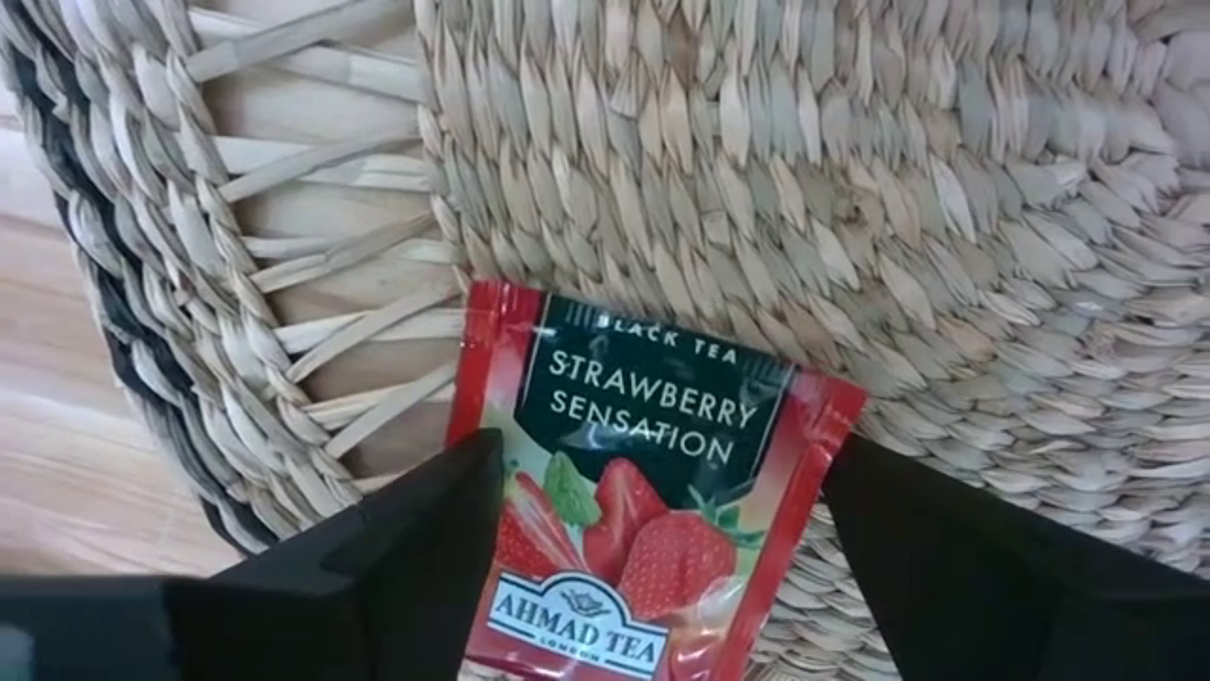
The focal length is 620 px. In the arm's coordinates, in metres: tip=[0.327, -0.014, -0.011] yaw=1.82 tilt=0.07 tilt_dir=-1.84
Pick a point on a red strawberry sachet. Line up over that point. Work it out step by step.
Red strawberry sachet: at (634, 502)
Where the gripper would land: (667, 448)
Gap right in the picture ~ -0.006 m
Gap up in the picture ~ 0.001 m
Picture right, in the arm's axes = (cos(yaw), sin(yaw)) = (cos(1.82), sin(1.82)) = (-0.247, 0.969)
Picture up, in the arm's axes = (-sin(yaw), cos(yaw)) = (-0.969, -0.247)
Move = gap right * picture right + gap up * picture up = -0.006 * (-0.247, 0.969) + 0.001 * (-0.969, -0.247) = (0.001, -0.006) m
New position = tip + move = (0.327, -0.014) + (0.001, -0.006) = (0.328, -0.020) m
Length of the move = sqrt(0.001**2 + (-0.006)**2) = 0.006 m
Lined up before moving (within 0.02 m)? 0.006 < 0.02, so yes
